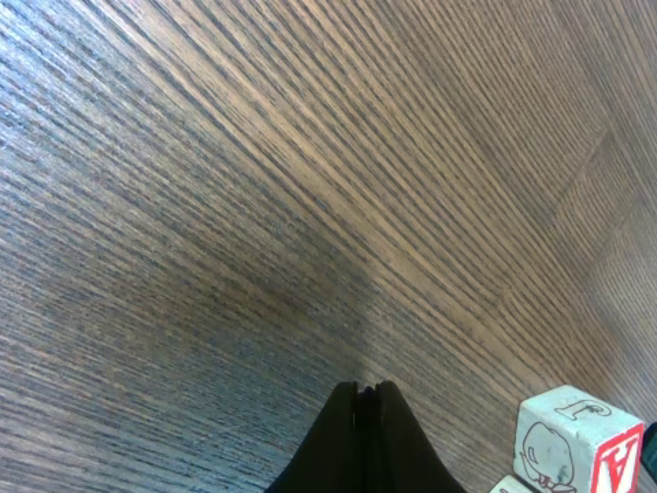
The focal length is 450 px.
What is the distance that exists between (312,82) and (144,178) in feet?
0.14

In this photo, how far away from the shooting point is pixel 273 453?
0.370 feet

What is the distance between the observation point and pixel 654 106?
6.48 inches

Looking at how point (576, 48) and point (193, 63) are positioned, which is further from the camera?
point (576, 48)

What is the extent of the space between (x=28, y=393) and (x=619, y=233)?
0.632 ft

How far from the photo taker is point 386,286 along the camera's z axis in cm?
12.0

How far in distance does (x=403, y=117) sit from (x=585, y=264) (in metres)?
0.10

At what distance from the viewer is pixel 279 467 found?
0.11 m

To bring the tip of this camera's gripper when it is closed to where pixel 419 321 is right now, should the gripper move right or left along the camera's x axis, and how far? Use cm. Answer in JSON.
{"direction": "right", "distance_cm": 1.8}

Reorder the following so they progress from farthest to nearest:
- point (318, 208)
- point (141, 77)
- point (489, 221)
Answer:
1. point (489, 221)
2. point (318, 208)
3. point (141, 77)

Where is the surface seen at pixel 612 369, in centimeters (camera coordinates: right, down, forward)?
(12.4, 5.4, 18.2)

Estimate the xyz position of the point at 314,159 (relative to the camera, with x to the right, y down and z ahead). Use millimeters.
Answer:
(-3, -20, 105)

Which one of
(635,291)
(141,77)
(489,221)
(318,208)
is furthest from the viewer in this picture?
(635,291)

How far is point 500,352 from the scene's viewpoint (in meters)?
0.15

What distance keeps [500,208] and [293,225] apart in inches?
2.70

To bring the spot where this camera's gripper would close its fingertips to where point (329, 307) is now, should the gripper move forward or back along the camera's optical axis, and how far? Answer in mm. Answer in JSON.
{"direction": "forward", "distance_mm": 18}

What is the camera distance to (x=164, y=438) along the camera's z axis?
0.10m

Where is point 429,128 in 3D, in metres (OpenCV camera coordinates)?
(0.027, -0.032, 0.118)

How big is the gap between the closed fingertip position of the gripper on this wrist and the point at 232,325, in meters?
0.04

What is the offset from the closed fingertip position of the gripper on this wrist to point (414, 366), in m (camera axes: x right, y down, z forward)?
(0.017, 0.001, 0.034)

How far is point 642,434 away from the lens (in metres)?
0.14

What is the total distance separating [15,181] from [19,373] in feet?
0.11

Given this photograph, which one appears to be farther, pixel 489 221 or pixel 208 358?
pixel 489 221

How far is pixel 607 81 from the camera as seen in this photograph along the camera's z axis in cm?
14.9

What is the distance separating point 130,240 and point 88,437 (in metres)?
0.04

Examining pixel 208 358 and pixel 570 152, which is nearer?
pixel 208 358

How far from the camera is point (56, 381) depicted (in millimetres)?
89
